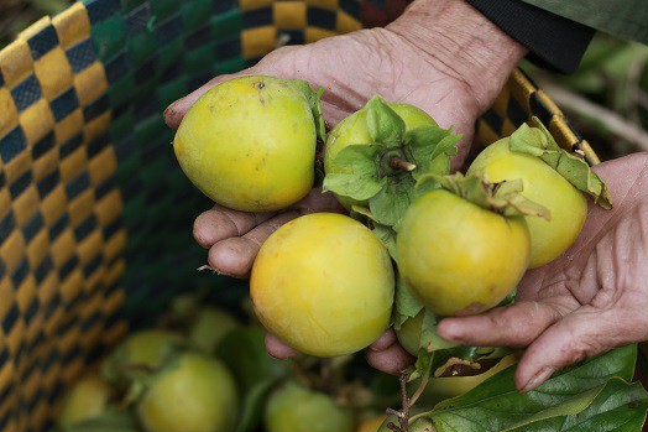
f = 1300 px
Question: For the log: distance between the green persimmon at (x=251, y=142) and the green leaf at (x=518, y=406), in centimeters? A rough figure will do.
Answer: 16 cm.

Question: The green persimmon at (x=251, y=142): how wide, in centimeters? A rough figure will do.
Answer: 6 cm.

Question: Compute the depth of the green persimmon at (x=251, y=142) in camera coordinates. I need it in centimeters. A rough figure will do.
Answer: 56 cm.

